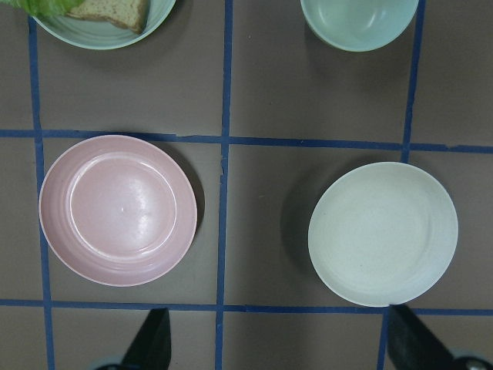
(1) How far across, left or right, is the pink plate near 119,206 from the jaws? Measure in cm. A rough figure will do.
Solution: left by 19
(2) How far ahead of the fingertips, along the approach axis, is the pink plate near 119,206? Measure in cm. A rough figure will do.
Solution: 32
